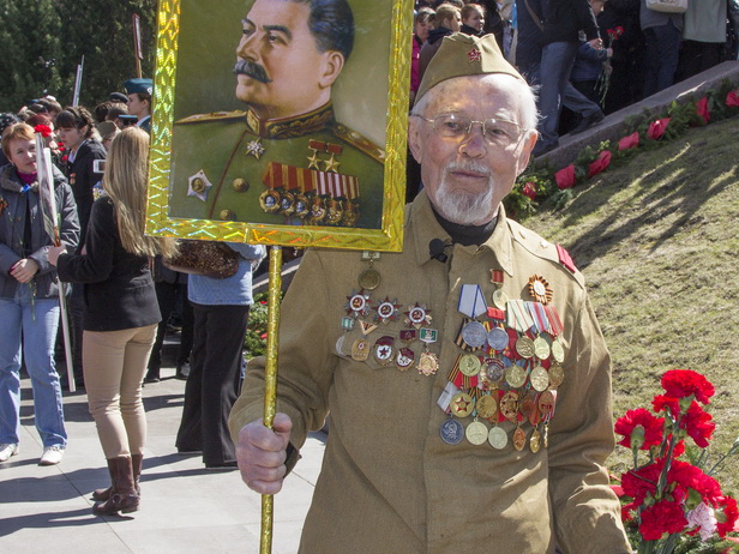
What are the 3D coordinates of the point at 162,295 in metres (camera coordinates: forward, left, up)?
(11.10, 1.75, -0.15)

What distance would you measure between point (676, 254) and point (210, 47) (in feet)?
20.5

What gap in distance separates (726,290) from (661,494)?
503 centimetres

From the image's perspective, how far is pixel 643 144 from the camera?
1134 centimetres

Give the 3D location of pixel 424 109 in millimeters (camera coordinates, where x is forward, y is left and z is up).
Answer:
(3040, -130, 396)

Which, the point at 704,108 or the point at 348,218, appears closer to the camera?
the point at 348,218

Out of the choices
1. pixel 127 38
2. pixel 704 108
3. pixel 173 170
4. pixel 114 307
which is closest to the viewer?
pixel 173 170

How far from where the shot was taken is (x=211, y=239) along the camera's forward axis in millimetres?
2760

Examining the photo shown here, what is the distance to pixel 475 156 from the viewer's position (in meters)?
2.93

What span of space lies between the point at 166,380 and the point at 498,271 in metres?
8.35

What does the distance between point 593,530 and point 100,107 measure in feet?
39.4

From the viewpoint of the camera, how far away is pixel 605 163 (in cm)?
1133

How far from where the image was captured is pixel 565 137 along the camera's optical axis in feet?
40.9

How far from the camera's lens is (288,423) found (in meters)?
2.81

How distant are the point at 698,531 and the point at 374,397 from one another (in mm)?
822

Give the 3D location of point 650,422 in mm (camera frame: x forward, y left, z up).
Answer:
(2980, -656, -340)

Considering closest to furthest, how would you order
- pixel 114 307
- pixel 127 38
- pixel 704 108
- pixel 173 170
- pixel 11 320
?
pixel 173 170 → pixel 114 307 → pixel 11 320 → pixel 704 108 → pixel 127 38

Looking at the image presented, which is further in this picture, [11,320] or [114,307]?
[11,320]

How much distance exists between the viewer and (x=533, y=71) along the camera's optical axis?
1311cm

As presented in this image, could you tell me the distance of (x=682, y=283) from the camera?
8.10 m

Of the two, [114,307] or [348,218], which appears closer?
[348,218]

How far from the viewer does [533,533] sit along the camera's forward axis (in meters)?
2.86

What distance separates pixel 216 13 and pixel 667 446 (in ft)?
4.65
